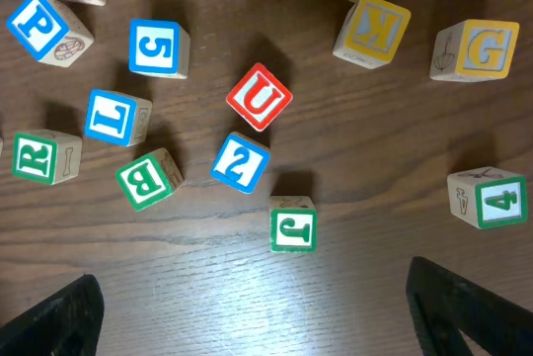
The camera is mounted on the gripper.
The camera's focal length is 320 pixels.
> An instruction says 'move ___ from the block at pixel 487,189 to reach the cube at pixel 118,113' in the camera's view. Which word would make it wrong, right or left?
right
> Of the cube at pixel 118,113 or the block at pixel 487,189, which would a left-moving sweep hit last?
the cube
